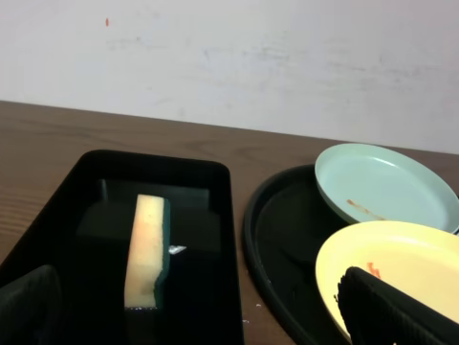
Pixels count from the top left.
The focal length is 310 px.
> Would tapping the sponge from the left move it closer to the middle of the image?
yes
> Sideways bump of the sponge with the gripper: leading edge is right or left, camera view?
left
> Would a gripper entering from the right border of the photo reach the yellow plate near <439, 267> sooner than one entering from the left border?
yes
